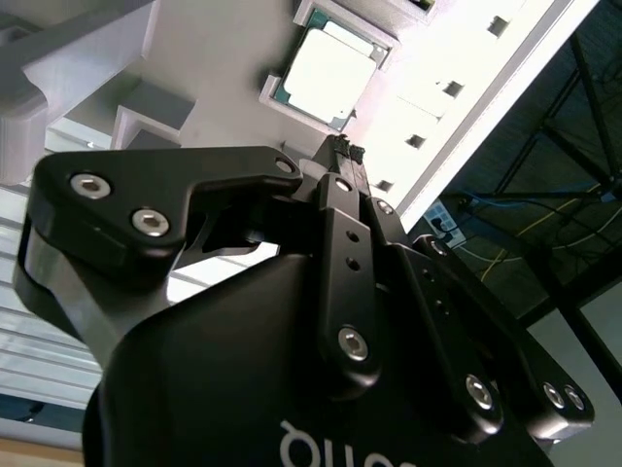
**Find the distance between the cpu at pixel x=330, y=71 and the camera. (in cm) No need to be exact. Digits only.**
21

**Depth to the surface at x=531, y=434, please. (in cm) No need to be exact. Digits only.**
9

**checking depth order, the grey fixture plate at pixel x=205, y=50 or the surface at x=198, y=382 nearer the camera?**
surface at x=198, y=382

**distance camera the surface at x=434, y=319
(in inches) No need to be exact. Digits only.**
3

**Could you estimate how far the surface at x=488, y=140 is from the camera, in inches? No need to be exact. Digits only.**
45

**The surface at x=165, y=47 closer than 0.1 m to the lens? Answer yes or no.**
no

